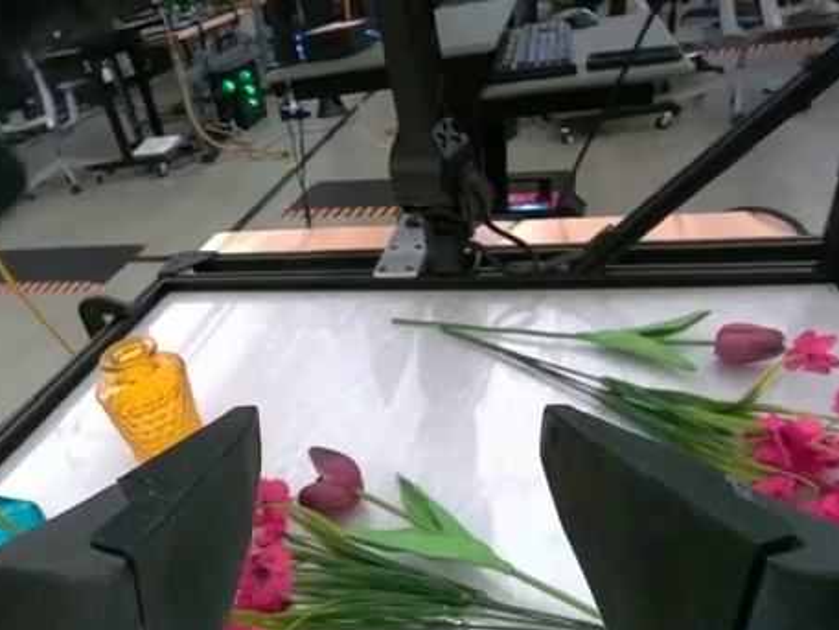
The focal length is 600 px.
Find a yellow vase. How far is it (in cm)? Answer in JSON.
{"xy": [146, 395], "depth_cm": 48.2}
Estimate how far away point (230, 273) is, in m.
0.79
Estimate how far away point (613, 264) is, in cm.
64.7
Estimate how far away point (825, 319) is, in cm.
52.3
